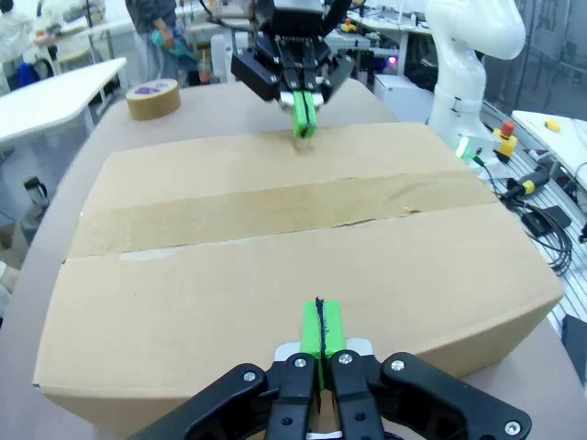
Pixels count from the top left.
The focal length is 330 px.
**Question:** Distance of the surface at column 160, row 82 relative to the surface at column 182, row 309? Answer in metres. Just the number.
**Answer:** 0.619

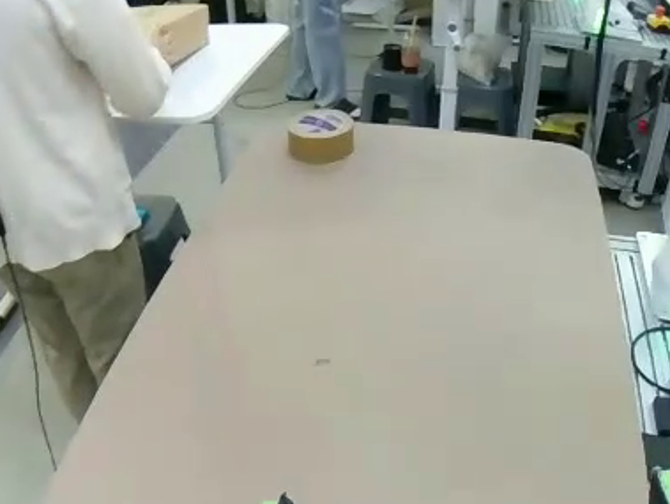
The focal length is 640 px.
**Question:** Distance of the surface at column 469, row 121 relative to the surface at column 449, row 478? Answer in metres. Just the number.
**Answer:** 2.430

